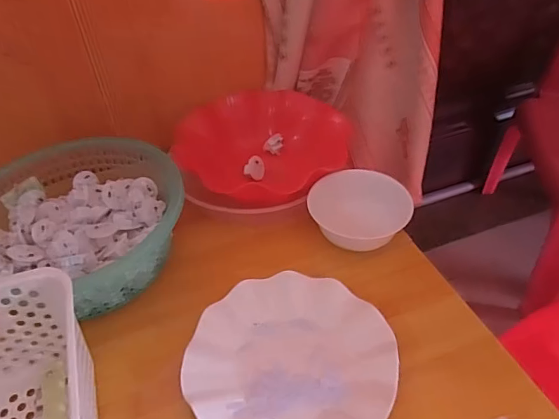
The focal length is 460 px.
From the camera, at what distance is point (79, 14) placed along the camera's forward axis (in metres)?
0.533

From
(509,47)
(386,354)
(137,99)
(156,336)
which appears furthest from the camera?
(509,47)

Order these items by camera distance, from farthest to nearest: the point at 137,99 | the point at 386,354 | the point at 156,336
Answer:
the point at 137,99 → the point at 156,336 → the point at 386,354

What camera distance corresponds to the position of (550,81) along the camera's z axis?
3.664ft

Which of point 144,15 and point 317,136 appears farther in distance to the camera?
point 317,136

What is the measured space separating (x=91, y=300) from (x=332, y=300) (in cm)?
23.7

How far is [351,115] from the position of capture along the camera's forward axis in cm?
76.1

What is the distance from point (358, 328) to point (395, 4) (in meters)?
0.435

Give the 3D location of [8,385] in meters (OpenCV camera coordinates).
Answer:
(-0.251, 0.163, 0.417)

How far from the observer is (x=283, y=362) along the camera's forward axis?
428 mm

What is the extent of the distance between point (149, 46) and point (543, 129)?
33.32 inches

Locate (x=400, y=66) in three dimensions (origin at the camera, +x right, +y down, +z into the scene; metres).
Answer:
(0.176, -0.209, 0.672)

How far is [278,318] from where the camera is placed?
457mm

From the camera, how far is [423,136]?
70.7 cm

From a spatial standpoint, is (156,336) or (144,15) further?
(144,15)

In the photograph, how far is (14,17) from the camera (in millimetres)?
512

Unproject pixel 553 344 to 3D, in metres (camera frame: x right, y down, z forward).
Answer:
(0.292, 0.144, 0.495)

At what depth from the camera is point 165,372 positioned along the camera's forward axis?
1.414 feet

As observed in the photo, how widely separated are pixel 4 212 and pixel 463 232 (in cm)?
112.1

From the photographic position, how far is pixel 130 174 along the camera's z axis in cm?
57.3

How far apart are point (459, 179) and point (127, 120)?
999 millimetres

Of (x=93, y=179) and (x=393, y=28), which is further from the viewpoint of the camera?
(x=393, y=28)

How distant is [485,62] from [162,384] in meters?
1.110
